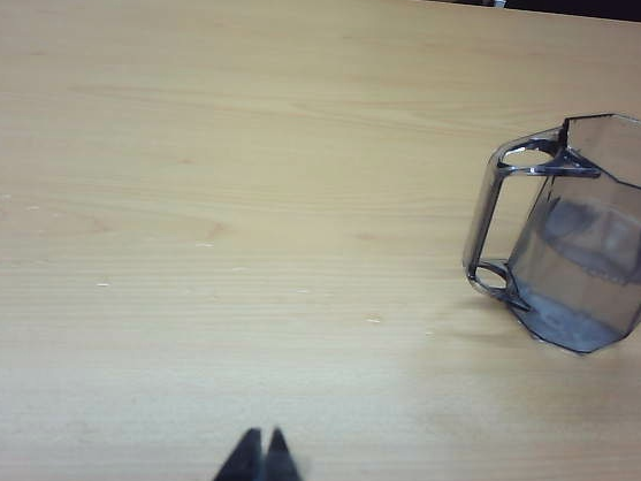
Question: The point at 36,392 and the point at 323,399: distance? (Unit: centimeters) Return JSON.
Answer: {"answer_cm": 13}

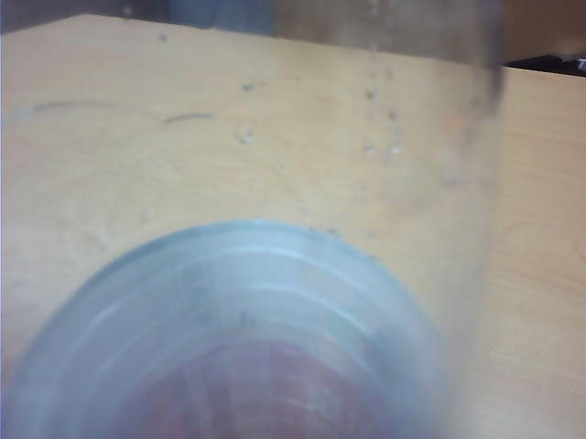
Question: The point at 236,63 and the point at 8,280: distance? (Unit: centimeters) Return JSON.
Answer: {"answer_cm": 47}

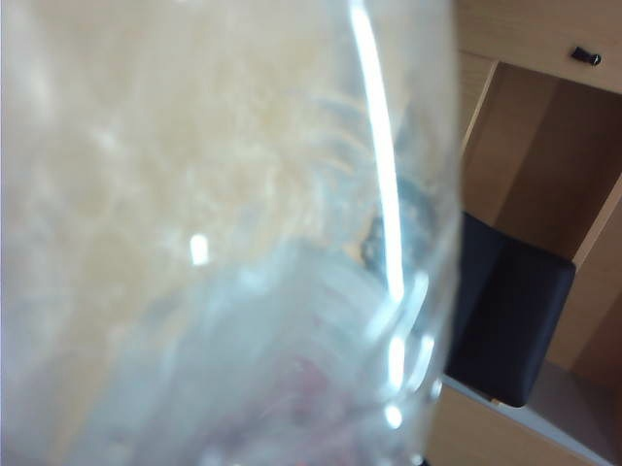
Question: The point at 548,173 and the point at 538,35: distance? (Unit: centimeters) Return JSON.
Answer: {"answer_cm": 43}

